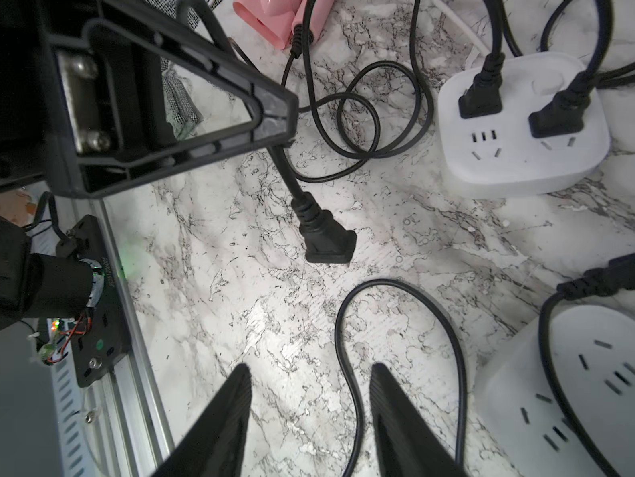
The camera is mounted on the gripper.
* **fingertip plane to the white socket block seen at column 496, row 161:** 5.2 inches
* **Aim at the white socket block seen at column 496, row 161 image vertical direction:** Up
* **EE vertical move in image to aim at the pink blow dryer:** Up
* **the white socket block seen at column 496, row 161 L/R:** Right
